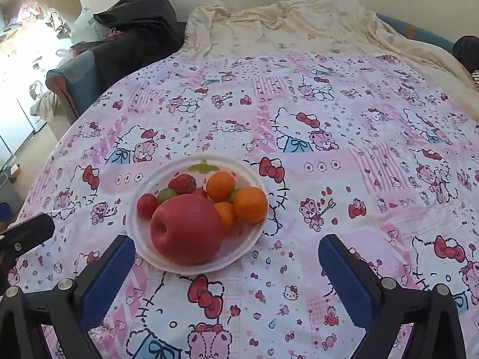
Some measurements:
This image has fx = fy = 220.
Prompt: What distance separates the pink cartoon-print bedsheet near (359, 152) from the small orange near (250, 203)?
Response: 22 cm.

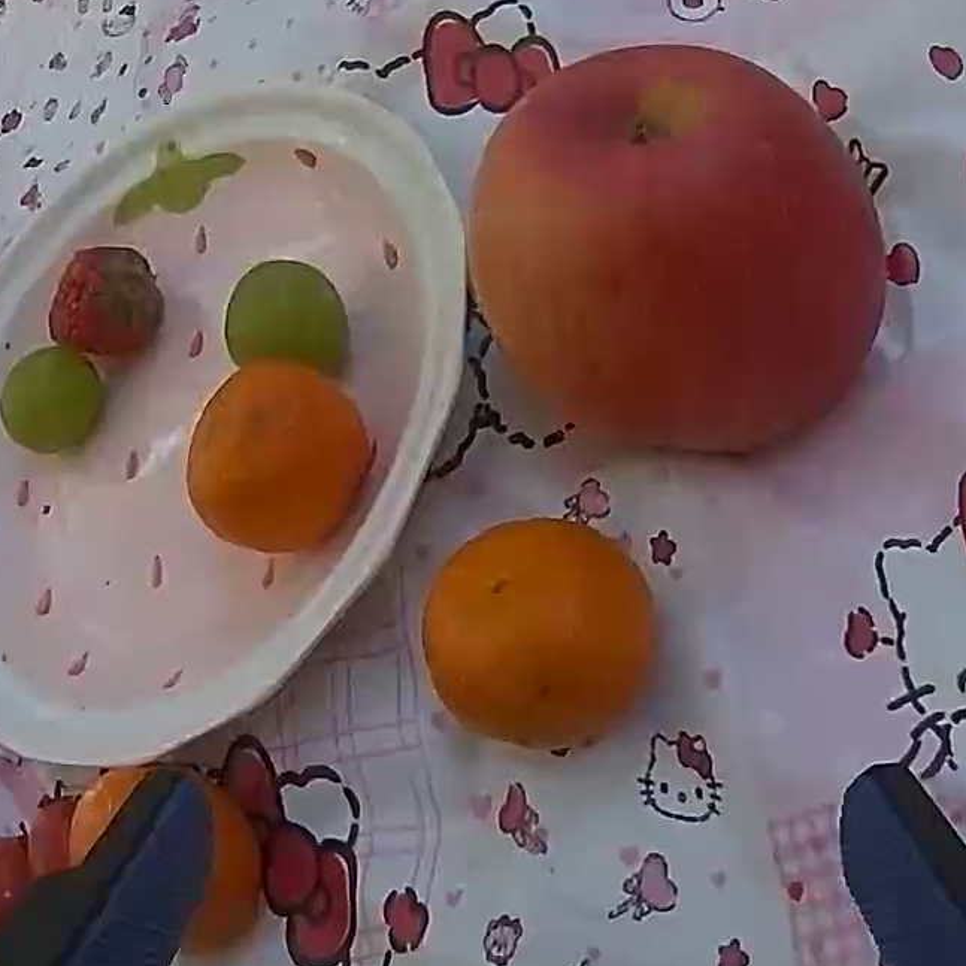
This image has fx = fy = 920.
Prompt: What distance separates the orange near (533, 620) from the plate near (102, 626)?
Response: 14 cm.

